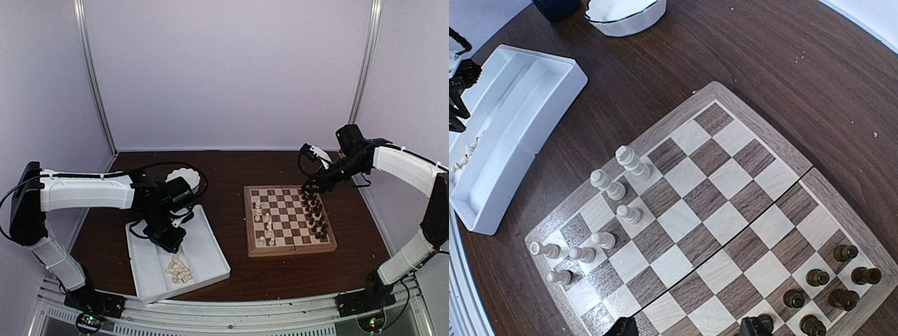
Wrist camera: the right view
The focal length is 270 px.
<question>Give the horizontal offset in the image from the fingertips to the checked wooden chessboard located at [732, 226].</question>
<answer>From here, 1.6 in right.</answer>
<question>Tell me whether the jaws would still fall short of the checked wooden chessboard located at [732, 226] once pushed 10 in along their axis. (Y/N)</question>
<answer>N</answer>
